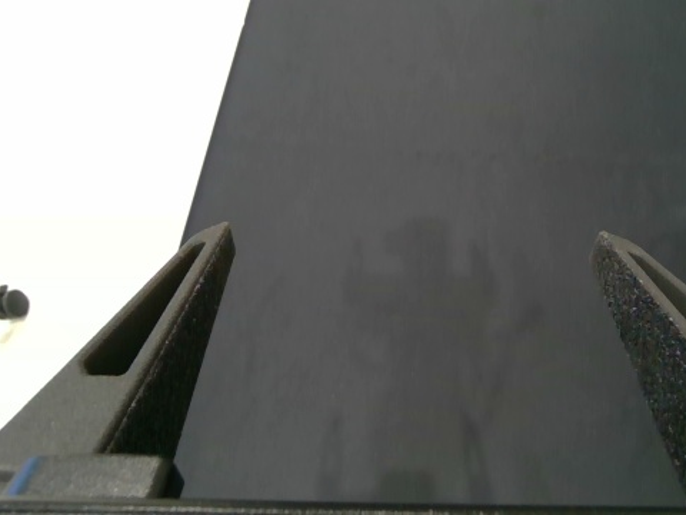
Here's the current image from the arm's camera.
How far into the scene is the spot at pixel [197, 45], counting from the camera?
I'd estimate 55 centimetres.
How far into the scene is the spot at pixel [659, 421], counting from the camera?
I'd estimate 9 centimetres.
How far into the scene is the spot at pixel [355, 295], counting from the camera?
I'd estimate 42 centimetres.
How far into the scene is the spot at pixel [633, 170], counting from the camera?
I'd estimate 43 centimetres.
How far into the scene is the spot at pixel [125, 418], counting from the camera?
I'd estimate 7 centimetres.
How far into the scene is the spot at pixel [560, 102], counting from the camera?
I'd estimate 47 centimetres.
